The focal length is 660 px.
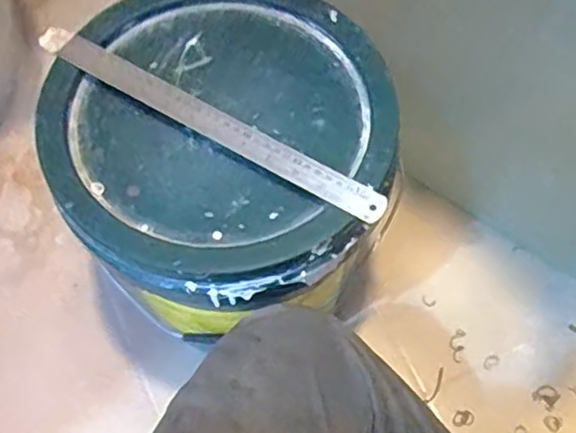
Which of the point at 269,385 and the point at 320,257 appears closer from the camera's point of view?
the point at 269,385

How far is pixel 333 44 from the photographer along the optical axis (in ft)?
2.10

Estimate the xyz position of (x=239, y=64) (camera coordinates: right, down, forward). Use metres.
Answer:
(-0.042, -0.138, 0.646)

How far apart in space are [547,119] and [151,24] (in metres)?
0.57

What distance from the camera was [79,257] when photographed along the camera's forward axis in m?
0.89

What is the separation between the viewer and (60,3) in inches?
45.85

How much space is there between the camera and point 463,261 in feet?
2.89

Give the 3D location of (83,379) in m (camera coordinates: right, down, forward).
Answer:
(-0.258, 0.209, 0.841)

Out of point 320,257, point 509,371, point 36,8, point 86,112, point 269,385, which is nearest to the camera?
point 269,385

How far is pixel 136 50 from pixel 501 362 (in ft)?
1.82

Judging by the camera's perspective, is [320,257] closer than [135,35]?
Yes

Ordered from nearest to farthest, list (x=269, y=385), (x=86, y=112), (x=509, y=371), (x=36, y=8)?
(x=269, y=385) → (x=86, y=112) → (x=509, y=371) → (x=36, y=8)

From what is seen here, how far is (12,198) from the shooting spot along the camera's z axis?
37.49 inches

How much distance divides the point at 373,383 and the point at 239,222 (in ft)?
0.57

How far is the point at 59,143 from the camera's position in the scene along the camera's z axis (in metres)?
0.59

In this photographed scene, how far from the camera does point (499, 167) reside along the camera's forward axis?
3.056ft

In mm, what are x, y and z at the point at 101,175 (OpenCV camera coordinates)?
(-156, -32, 588)

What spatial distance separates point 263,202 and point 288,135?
0.239 ft

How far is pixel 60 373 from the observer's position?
846 millimetres

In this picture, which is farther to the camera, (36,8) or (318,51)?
(36,8)

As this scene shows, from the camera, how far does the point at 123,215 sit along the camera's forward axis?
0.56 metres

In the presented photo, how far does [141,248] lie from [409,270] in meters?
0.43

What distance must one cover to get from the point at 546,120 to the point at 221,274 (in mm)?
623
